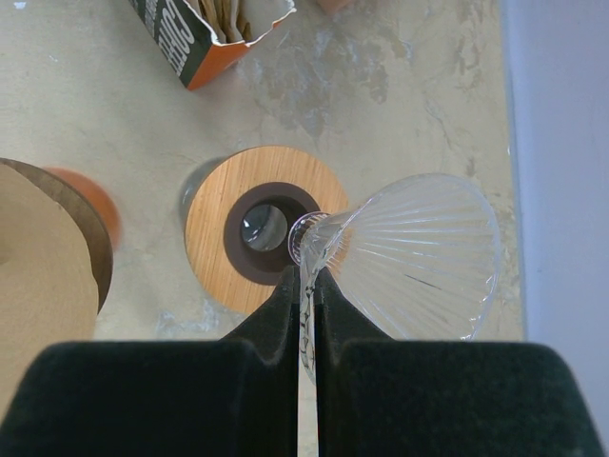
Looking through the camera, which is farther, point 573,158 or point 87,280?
point 573,158

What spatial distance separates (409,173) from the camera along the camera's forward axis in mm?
423

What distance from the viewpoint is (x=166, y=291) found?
33.7cm

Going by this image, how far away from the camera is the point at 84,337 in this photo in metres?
0.118

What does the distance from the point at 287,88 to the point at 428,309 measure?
0.260 metres

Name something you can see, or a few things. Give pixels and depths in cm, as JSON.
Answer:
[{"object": "wooden-collared carafe", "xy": [213, 224], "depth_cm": 20.0}]

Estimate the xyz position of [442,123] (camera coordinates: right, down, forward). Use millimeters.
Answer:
(152, -127, 430)

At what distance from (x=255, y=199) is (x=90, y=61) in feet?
0.637

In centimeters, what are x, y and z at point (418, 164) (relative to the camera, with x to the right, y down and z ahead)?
(12.3, -7.9, 42.6)

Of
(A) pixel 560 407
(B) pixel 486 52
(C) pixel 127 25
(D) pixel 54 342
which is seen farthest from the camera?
(B) pixel 486 52

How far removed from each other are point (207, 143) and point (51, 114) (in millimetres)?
117

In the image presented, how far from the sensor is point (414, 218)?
6.28 inches

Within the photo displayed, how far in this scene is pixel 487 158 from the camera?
0.469 metres

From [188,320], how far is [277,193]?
197 millimetres

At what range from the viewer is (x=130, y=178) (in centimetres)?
30.9

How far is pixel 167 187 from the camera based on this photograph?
1.056 ft

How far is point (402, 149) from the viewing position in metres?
0.414

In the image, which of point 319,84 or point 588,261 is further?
point 588,261
